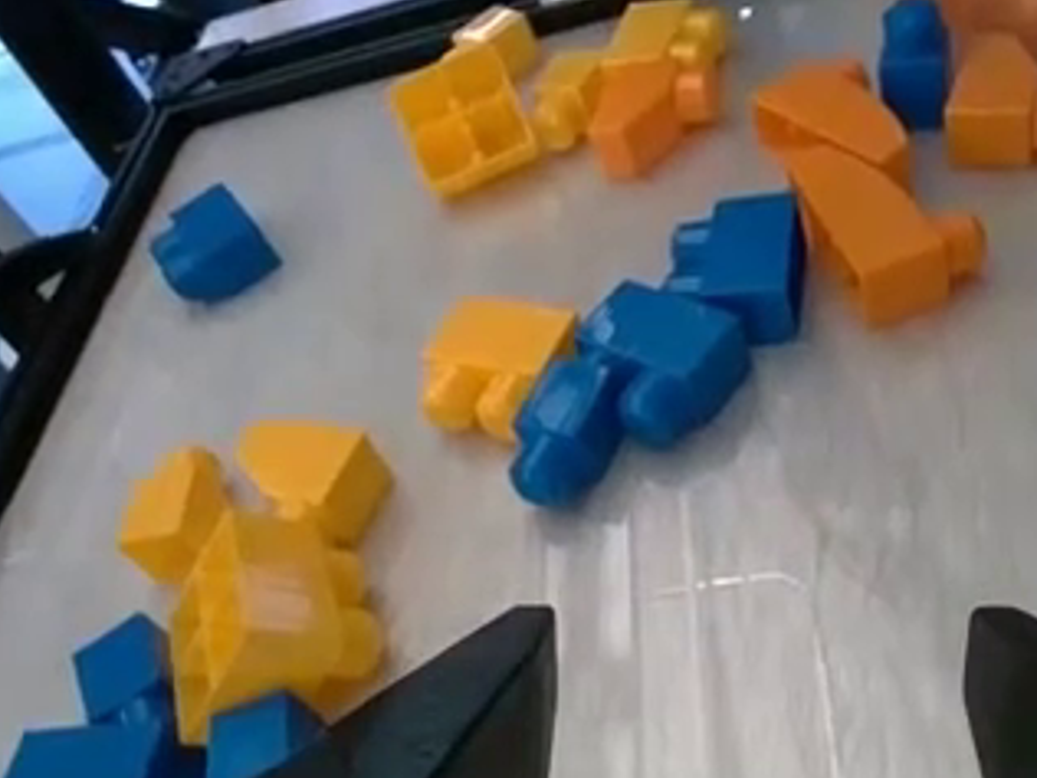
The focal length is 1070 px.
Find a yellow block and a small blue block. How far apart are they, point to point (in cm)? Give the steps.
Yellow block: at (316, 471), depth ≈ 44.6 cm
Small blue block: at (572, 431), depth ≈ 42.0 cm
Offset across the image ≈ 11.0 cm
Depth offset = 44.6 - 42.0 = 2.6 cm
Total distance = sqrt(offset across the image^2 + depth offset^2) = sqrt(11.0^2 + 2.6^2) = 11.3 cm
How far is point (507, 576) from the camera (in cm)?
42.3
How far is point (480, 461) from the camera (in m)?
0.467
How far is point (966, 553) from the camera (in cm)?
37.4
